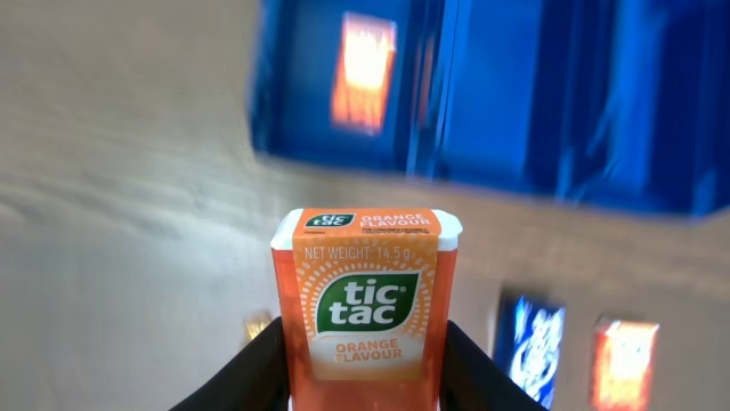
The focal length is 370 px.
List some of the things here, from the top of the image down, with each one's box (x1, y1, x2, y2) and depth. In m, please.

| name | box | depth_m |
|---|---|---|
| blue divided bin | [569, 0, 730, 216] | 0.267 |
| blue divided bin | [249, 0, 443, 171] | 0.246 |
| blue divided bin | [424, 0, 614, 195] | 0.271 |
| orange packet | [331, 13, 397, 135] | 0.253 |

